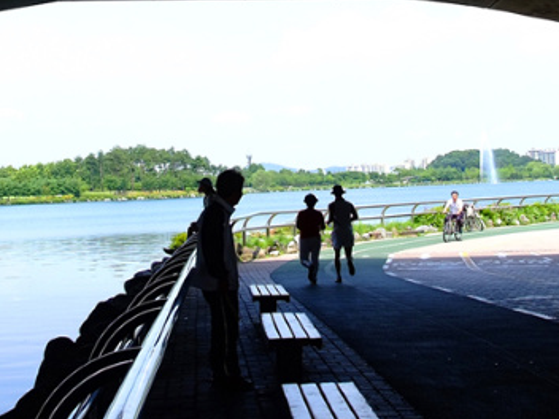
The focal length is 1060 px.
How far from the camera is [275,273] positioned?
23791 mm

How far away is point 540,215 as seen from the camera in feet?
148

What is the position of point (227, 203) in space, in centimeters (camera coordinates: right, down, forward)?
(-43, -5, 895)

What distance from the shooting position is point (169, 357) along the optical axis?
11.6 meters

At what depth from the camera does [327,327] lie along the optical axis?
13.4m

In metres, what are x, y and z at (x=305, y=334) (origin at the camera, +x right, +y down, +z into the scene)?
(0.24, 1.13, 9.69)

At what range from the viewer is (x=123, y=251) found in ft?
166

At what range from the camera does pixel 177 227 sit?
7833 centimetres

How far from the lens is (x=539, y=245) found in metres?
29.9

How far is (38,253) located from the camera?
2051 inches

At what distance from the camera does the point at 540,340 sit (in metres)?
11.6

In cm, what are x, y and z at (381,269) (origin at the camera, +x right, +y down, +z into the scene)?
(229, 133, 2376)
